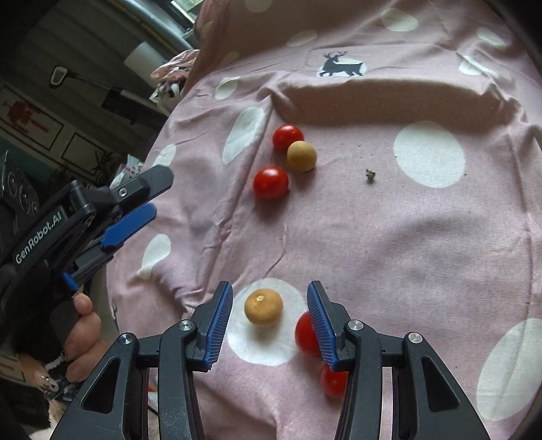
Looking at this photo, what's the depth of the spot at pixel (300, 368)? About 12.2 cm.
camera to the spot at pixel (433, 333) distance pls The camera is 8.9 cm from the spot at pixel (433, 333).
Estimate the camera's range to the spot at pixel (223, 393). Around 10.7 cm.
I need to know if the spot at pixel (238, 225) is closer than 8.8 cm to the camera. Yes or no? No.
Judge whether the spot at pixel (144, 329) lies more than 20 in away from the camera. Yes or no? No.
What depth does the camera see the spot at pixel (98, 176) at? Maybe 152.4 cm.
